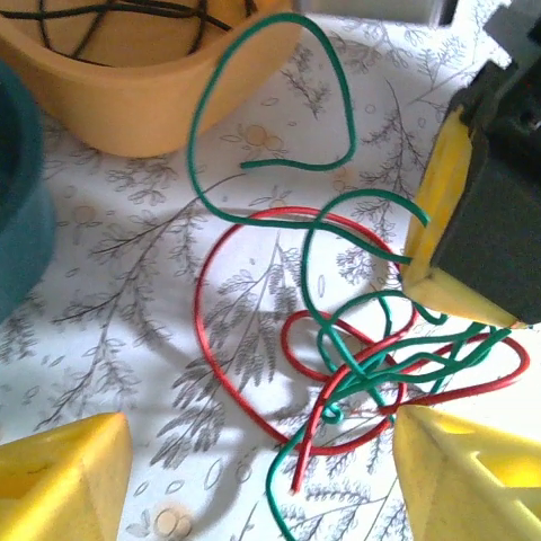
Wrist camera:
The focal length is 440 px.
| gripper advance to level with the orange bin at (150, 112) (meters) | 0.106 |
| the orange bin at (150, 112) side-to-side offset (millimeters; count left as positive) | 42 |
